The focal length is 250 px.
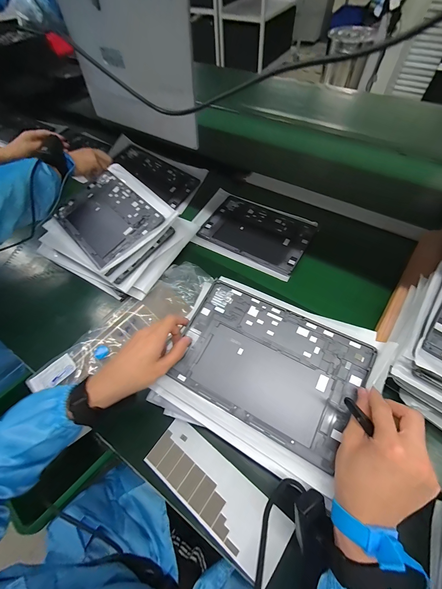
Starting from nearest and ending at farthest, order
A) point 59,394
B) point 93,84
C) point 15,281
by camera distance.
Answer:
point 59,394
point 15,281
point 93,84

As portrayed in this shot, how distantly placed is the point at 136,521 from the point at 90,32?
1.04 m

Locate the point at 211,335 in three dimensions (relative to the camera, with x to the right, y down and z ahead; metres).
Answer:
(-0.015, 0.063, 0.375)

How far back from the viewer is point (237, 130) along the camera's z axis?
1.03 m

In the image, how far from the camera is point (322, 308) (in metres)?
0.50

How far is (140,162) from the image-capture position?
0.73m

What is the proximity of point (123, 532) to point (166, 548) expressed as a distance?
82 millimetres

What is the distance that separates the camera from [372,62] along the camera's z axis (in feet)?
6.42

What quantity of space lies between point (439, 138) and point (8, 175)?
197.5cm

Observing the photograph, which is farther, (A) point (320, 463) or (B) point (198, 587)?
(B) point (198, 587)

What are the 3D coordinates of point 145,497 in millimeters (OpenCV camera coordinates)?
(-146, 392, 474)

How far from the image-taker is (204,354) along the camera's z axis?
0.36m

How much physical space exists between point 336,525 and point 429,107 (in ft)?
6.37

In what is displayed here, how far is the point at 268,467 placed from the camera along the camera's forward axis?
30.7 cm

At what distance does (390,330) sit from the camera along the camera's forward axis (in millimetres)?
416

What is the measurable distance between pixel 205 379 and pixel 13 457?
235 mm

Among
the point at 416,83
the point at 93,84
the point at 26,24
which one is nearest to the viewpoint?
the point at 93,84

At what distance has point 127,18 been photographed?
52.8 centimetres

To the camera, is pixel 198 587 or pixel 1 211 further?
pixel 1 211

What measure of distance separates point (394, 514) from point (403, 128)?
194.4 centimetres

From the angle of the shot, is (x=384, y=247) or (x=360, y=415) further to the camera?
(x=384, y=247)

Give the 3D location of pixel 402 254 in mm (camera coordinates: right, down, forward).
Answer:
(402, -87, 543)

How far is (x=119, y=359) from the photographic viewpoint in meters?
0.33
